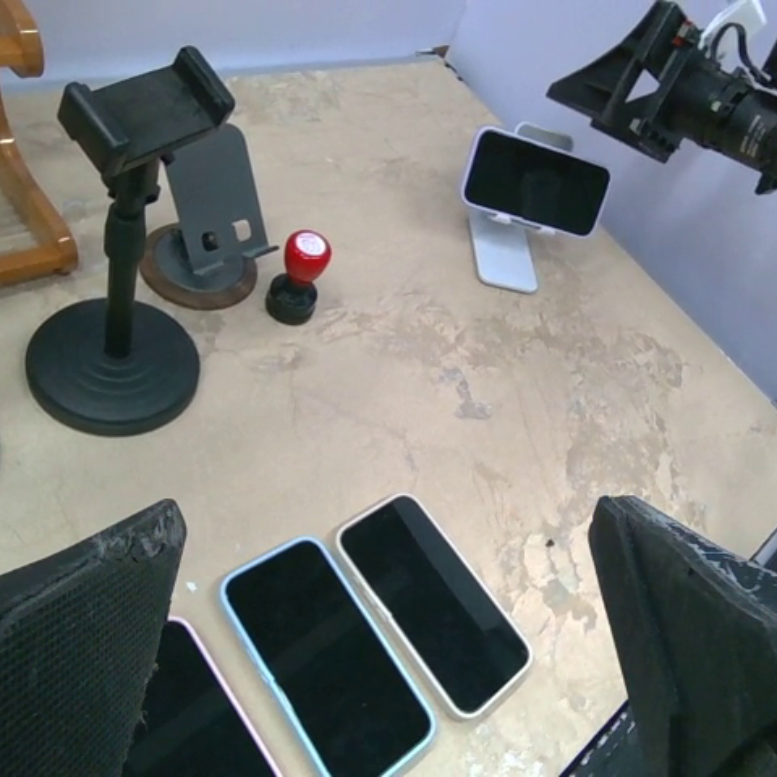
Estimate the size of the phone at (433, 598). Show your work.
True span ≈ 15.1 cm
Edge pixels: (371, 509), (502, 696)
Span in the image = √((502 - 371)² + (696 - 509)²) = 228 px
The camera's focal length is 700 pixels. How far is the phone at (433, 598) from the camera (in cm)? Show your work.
Depth = focal length · true span / span in the image = 700 · 15.1 / 228 = 46.4 cm
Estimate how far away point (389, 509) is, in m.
0.50
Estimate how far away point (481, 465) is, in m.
0.57
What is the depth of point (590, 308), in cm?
74.3
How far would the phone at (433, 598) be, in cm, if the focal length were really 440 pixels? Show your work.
Depth = focal length · true span / span in the image = 440 · 15.1 / 228 = 29.1 cm
